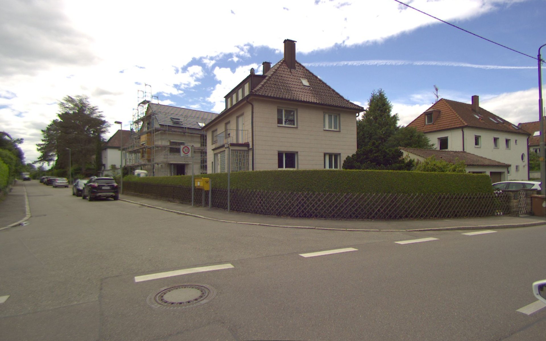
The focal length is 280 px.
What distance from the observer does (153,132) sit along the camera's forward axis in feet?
121

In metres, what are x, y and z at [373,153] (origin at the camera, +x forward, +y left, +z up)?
(16.54, -5.84, 1.07)

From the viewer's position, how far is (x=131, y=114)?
40.6 meters

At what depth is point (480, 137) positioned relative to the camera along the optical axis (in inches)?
1178

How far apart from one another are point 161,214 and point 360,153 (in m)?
11.6

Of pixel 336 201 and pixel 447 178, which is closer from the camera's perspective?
pixel 336 201

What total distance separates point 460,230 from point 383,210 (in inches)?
97.3

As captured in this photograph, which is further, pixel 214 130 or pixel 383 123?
pixel 383 123

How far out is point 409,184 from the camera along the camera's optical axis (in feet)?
36.3

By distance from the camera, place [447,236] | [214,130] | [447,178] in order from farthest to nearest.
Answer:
[214,130] > [447,178] > [447,236]

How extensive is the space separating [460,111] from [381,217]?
2882 cm

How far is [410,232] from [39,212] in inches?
620

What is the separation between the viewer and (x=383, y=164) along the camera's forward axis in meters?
17.6

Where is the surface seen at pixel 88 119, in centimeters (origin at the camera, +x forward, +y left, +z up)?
(5834, 3899, 1055)

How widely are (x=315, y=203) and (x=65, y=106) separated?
218 feet

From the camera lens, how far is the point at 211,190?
13976 mm

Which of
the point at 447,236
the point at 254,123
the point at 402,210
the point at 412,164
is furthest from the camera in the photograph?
the point at 412,164

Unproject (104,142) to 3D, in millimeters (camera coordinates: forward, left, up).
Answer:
(60474, 36904, 6221)

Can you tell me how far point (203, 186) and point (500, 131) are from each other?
113 feet

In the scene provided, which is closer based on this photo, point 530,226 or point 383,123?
point 530,226

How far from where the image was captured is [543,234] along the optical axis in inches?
321

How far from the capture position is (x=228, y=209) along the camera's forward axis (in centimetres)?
1245

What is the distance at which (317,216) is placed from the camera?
10527 millimetres
